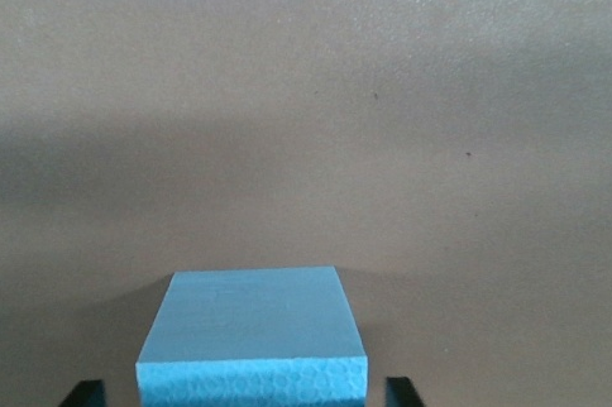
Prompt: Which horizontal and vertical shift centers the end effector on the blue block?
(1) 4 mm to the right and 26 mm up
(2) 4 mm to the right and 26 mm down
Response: 1

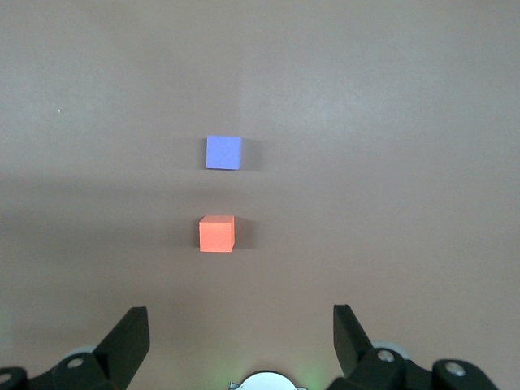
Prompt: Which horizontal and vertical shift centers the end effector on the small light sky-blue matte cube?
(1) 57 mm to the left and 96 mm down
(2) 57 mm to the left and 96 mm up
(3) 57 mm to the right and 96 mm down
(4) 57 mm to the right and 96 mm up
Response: 2

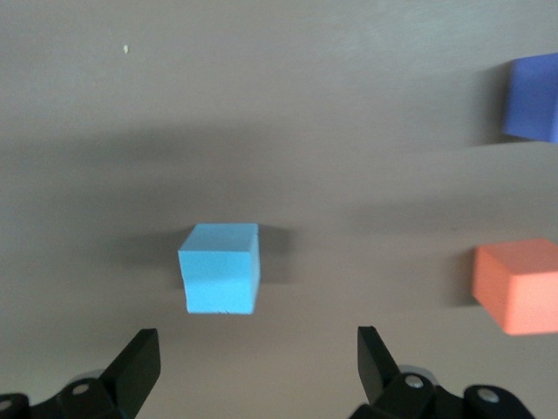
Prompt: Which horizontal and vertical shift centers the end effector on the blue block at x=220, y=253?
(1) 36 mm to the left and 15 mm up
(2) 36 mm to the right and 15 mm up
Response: 1

